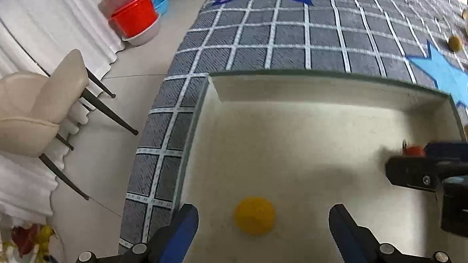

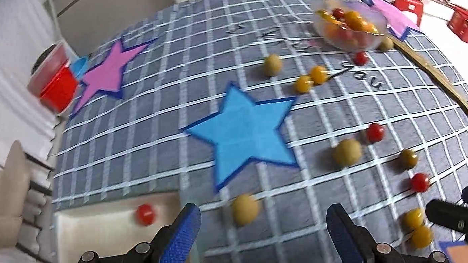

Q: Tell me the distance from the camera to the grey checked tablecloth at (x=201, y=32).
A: 31.1 cm
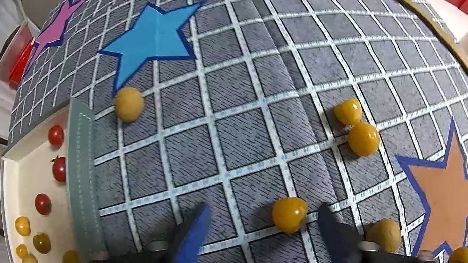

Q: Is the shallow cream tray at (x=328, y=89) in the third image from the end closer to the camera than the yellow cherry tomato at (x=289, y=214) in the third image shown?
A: no
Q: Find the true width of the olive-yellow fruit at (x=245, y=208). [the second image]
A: 2.4 cm
